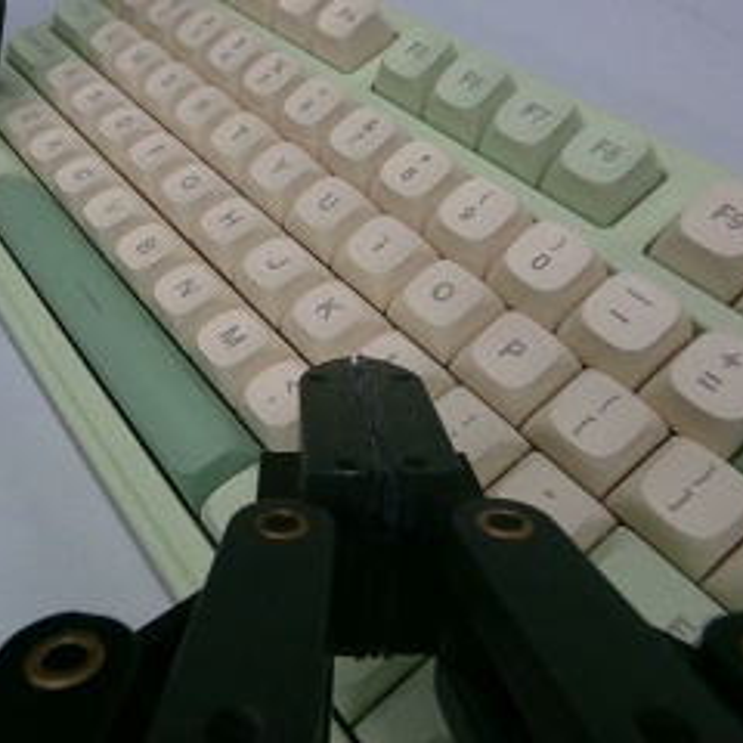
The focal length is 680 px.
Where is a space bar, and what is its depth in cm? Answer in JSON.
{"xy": [199, 441], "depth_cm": 13.2}
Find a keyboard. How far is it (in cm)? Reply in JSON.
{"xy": [255, 187], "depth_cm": 16.7}
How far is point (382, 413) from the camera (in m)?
0.080
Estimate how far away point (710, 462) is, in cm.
10.7
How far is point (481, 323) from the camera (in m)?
0.132
